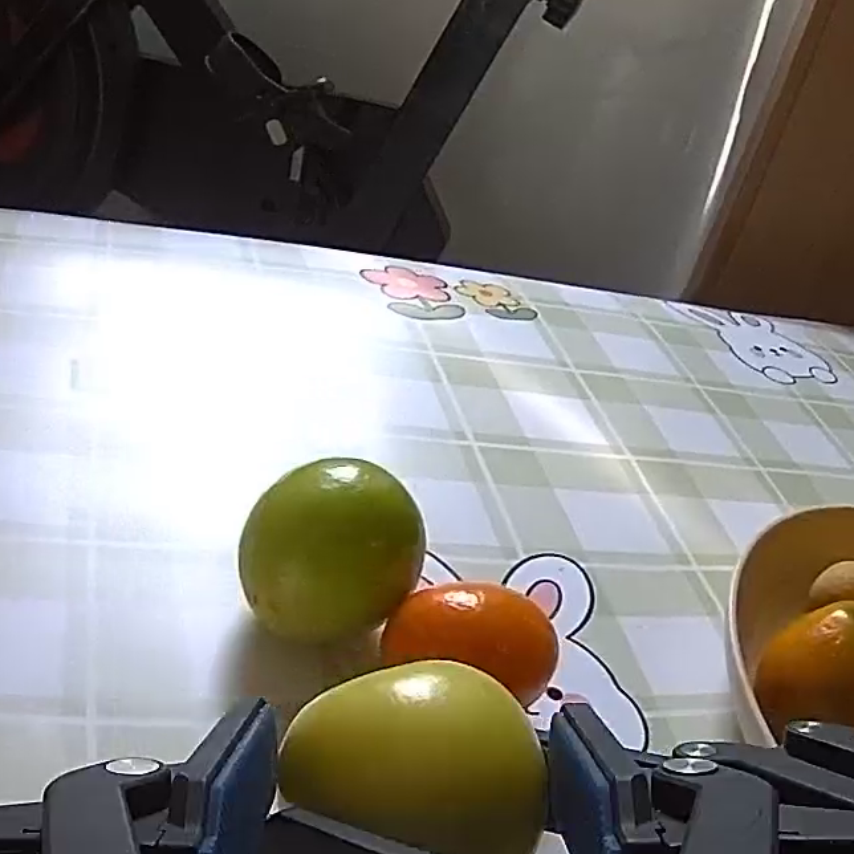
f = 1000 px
Sliding the exercise bike at <452, 62> over to the yellow-green fruit at <415, 755> would move it in the image in this vertical direction: down.
If the exercise bike at <452, 62> were picked up and set down at the cream bowl at <826, 529>, it would have traveled across the image to the right.
Pushing the yellow-green fruit at <415, 755> to the round green fruit at <332, 569> moves it, in depth from the camera, farther
To place the cream bowl at <826, 529> at the round green fruit at <332, 569>, the robot would have to move it horizontally to the left in the image.
Carrying the yellow-green fruit at <415, 755> to the cream bowl at <826, 529> means a horizontal move to the right in the frame.
Considering only the image's vertical axis, the way the cream bowl at <826, 529> lies from the yellow-green fruit at <415, 755> is up.
The exercise bike at <452, 62> is the target; the vertical direction the round green fruit at <332, 569> needs to travel in the image is up.
the depth move for the yellow-green fruit at <415, 755> to reach the exercise bike at <452, 62>, relative to the camera, is farther
